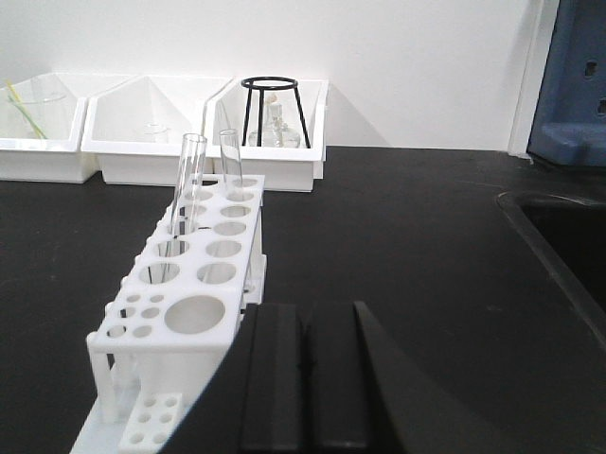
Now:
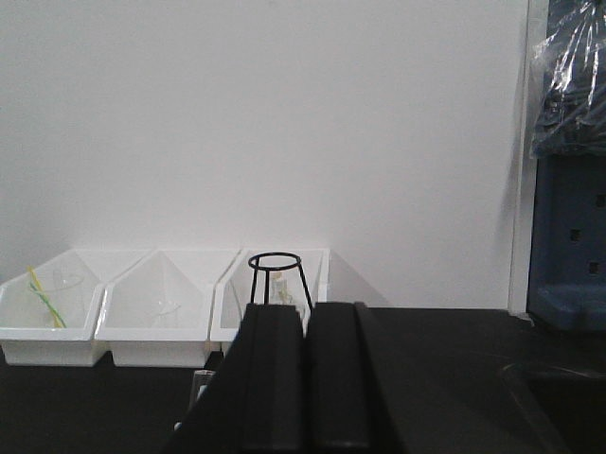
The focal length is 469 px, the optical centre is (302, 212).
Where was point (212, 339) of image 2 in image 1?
[205, 154]
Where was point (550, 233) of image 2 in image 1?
[565, 66]
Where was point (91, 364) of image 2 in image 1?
[80, 181]
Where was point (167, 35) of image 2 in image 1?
out of view
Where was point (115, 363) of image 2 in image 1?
[106, 181]
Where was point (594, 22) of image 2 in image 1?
out of view
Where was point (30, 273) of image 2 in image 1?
[9, 88]
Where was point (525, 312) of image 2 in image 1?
[525, 152]
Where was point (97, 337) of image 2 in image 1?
[83, 149]
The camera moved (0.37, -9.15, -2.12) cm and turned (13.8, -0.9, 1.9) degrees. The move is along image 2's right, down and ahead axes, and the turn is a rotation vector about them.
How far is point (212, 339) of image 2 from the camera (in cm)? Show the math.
Match in image 1: (205, 154)
Lens distortion: small
Without the rotation = (205, 154) rotated by (-13.8, 0.9, -1.9) degrees = (213, 271)
Parallax in y = 271 - 339 = -68 px
Pixels from centre = 271 - 212 = 59 px
Depth = (focal length * move down - pixels from centre * move ahead) / parallax = (469 * (-9.15) - 59 * (-2.12)) / (-68) = (-4291.35 - (-125.08)) / (-68) = -4166.27 / (-68) = 61.3 cm
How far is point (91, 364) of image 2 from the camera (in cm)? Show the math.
Match in image 1: (80, 181)
Lens distortion: small
Without the rotation = (80, 181) rotated by (-13.8, 0.9, -1.9) degrees = (87, 302)
Parallax in y = 302 - 364 = -62 px
Pixels from centre = 302 - 212 = 90 px
Depth = (focal length * move down - pixels from centre * move ahead) / parallax = (469 * (-9.15) - 90 * (-2.12)) / (-62) = (-4291.35 - (-190.8)) / (-62) = -4100.55 / (-62) = 66.1 cm
